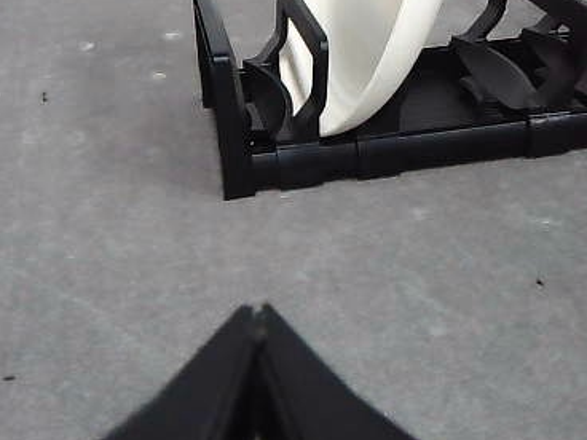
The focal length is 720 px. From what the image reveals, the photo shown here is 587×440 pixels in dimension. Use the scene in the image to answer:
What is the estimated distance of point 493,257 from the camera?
329 millimetres

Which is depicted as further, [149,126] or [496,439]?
[149,126]

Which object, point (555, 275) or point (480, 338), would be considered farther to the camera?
point (555, 275)

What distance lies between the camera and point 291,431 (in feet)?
0.29

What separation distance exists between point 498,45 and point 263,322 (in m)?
0.39

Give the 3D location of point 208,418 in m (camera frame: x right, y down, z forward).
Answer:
(-0.010, 0.024, 0.089)

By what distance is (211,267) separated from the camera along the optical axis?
32.6 centimetres

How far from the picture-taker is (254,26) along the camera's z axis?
1.836 feet

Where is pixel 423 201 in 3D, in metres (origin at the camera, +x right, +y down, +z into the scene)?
(0.064, -0.009, 0.364)

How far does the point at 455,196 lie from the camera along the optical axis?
0.37 metres

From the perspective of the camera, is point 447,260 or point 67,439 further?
point 447,260

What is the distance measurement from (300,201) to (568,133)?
0.15 meters

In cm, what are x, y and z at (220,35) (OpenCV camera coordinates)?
(-3.7, -9.3, 36.0)

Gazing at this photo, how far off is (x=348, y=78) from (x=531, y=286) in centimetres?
14.3

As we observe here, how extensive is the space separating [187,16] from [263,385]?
516mm

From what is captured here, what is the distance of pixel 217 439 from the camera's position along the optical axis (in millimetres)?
86

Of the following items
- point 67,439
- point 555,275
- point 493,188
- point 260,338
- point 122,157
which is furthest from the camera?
point 122,157

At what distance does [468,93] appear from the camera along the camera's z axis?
445 millimetres

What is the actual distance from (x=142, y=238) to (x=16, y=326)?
7.2cm

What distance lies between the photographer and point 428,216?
1.166 feet

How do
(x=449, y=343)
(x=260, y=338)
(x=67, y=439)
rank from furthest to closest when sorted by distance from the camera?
1. (x=449, y=343)
2. (x=67, y=439)
3. (x=260, y=338)

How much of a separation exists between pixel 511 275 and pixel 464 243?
0.088 ft

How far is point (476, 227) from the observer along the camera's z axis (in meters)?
0.35
